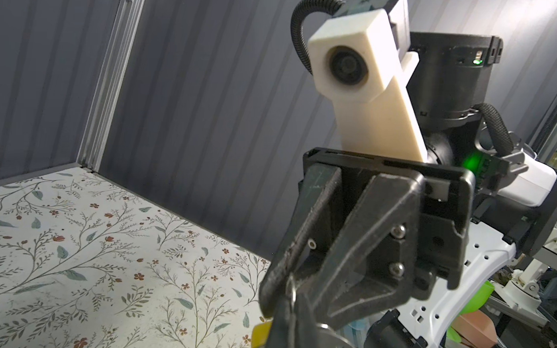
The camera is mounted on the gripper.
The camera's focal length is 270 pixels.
(1) quick q: the spot at pixel (173,35) under 120 centimetres from the cam? (yes/no)
Solution: Yes.
(2) Estimate the extra distance from the camera to the spot at pixel (531,291) compared with the spot at pixel (501,66). Roughly is fine.
Solution: Subtracting the depth of the spot at pixel (501,66) from that of the spot at pixel (531,291) gives 48 centimetres.
(3) Check which of the spot at pixel (349,78) and the spot at pixel (89,179) is farther from the camera.
Solution: From the camera's viewpoint, the farther of the spot at pixel (349,78) and the spot at pixel (89,179) is the spot at pixel (89,179).
